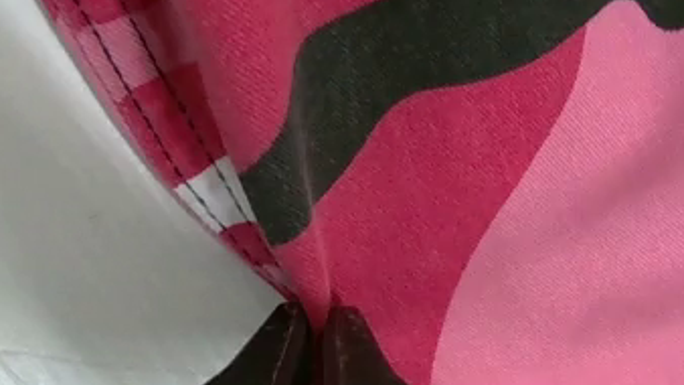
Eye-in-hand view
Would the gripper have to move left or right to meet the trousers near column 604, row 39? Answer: right
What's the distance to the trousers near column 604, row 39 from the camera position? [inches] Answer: 5.8 inches
